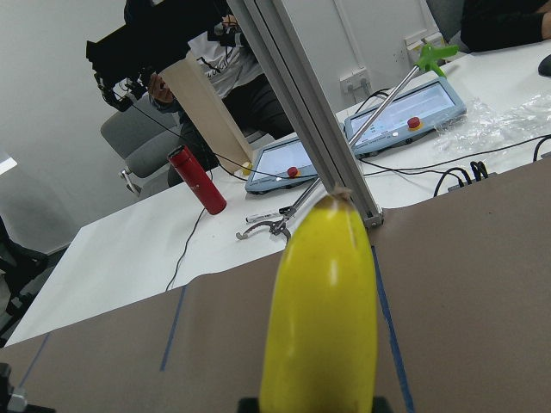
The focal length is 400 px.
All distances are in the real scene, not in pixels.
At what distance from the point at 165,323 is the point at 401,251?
46.4cm

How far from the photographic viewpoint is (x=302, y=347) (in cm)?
12.5

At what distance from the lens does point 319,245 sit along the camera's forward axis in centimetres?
13.6

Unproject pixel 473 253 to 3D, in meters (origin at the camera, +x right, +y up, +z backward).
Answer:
(0.278, -0.068, -0.564)

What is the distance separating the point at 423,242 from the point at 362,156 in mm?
477

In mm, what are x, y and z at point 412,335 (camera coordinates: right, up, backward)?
(177, -169, -516)

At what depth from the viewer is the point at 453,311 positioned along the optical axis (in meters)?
0.514

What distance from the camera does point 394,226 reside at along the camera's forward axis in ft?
2.211

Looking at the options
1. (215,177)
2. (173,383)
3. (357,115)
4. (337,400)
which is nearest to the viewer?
(337,400)

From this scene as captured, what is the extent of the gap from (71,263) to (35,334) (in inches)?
12.63

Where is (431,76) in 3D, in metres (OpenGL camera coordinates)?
(0.448, 0.373, -1.150)

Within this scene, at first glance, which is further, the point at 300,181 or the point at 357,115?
the point at 357,115

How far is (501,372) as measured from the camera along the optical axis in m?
0.434

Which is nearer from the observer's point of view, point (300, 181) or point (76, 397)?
point (76, 397)

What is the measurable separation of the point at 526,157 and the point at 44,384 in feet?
3.493

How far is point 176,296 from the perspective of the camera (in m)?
0.822

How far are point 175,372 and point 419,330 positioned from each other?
403 millimetres

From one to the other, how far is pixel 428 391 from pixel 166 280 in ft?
2.544

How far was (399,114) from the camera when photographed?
1.078m

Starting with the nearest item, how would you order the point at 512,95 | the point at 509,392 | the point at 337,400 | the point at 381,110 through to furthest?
the point at 337,400, the point at 509,392, the point at 512,95, the point at 381,110

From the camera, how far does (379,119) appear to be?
3.635ft

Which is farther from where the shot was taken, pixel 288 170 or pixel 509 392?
pixel 288 170

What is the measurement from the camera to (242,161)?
1.343 m
